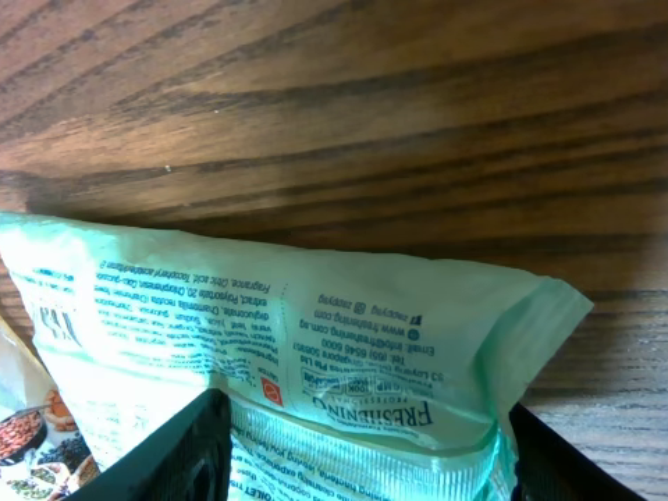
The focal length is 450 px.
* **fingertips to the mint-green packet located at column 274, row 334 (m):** 0.03
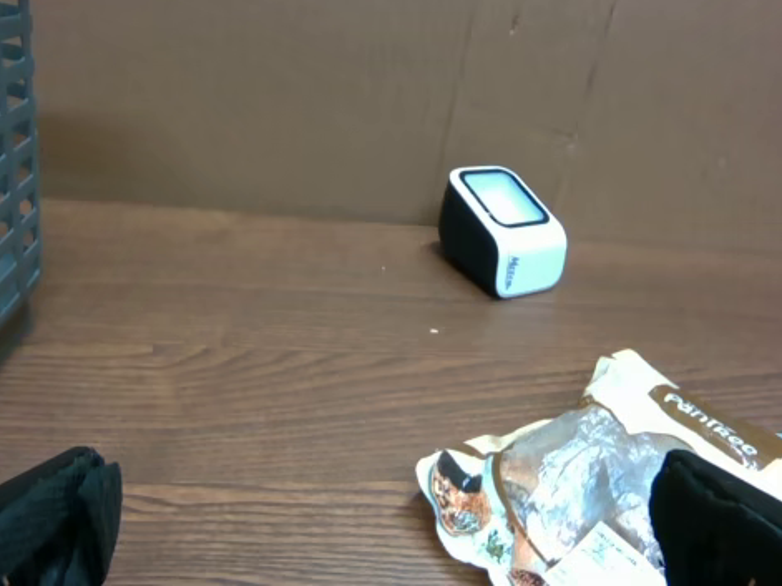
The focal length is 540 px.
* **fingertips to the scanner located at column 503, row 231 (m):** 0.43
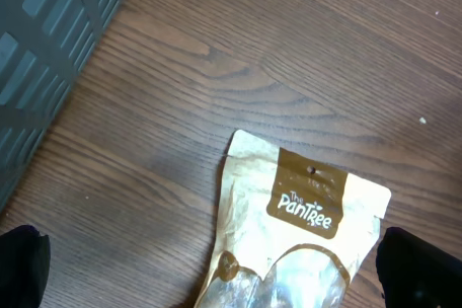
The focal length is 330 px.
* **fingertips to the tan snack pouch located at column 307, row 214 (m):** 0.21
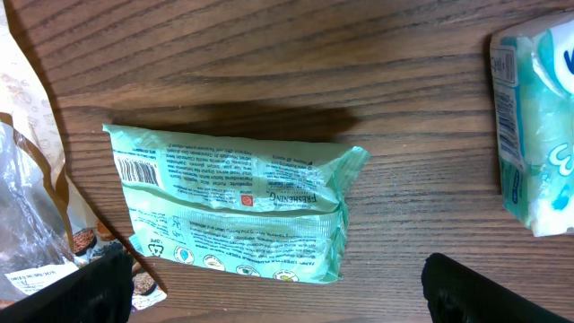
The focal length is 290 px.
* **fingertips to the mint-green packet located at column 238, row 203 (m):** 0.04
